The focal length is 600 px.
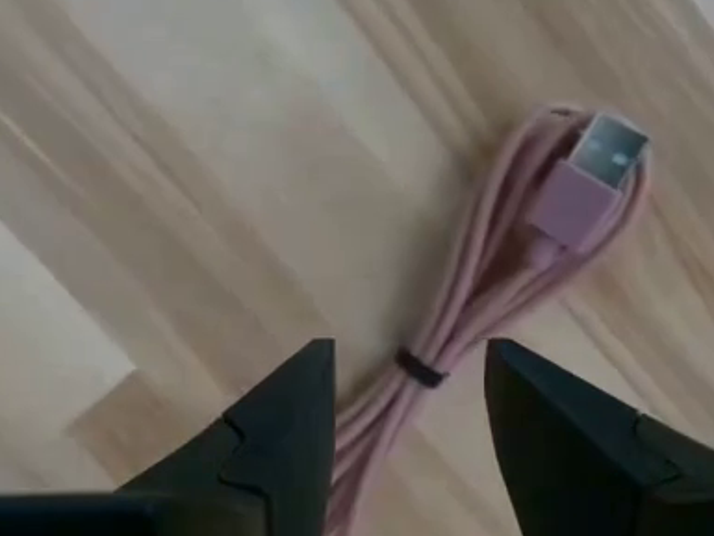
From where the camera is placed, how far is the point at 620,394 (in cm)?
15.4

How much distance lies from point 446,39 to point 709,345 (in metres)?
0.099

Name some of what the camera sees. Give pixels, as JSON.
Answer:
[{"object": "pink cable", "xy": [501, 277]}]

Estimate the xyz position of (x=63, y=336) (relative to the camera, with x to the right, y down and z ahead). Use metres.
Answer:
(-0.082, 0.019, 0.169)

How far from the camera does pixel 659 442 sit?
0.219 ft

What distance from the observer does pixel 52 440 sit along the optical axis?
0.178 meters

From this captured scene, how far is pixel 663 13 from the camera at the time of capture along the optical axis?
132 mm

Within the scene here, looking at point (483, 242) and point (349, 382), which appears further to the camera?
point (349, 382)

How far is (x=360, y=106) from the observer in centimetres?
14.5

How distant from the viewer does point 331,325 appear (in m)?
0.159

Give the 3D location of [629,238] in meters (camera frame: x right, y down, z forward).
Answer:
(0.066, -0.007, 0.145)

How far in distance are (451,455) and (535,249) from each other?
0.063m

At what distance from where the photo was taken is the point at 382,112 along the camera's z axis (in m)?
0.144

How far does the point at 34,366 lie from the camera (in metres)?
0.172

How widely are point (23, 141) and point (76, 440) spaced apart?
86 mm

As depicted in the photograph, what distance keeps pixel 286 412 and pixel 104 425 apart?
12.1cm

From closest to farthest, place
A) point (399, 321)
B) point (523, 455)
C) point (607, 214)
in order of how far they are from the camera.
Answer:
point (523, 455) → point (607, 214) → point (399, 321)

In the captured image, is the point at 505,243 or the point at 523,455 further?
the point at 505,243
